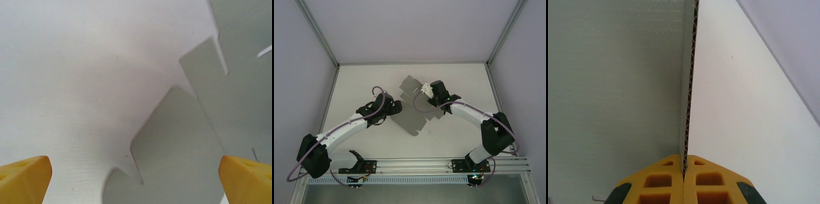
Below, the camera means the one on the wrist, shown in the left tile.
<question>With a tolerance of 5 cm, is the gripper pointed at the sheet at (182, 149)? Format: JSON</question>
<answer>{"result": false}</answer>
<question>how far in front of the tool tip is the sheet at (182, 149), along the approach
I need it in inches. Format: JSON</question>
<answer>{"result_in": 4.9}</answer>
